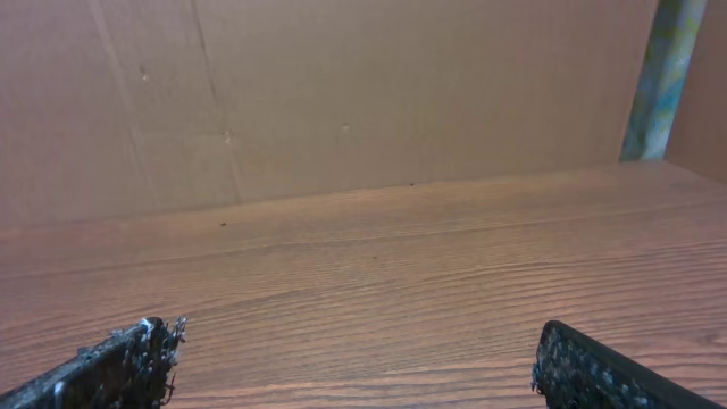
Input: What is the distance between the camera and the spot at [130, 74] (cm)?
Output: 54.9 cm
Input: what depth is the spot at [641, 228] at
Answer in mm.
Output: 447 mm
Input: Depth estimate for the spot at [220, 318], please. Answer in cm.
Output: 37.6 cm
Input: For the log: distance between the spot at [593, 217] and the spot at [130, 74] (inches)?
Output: 27.2 in
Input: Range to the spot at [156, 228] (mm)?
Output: 576 mm
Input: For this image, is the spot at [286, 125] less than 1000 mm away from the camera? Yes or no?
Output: yes
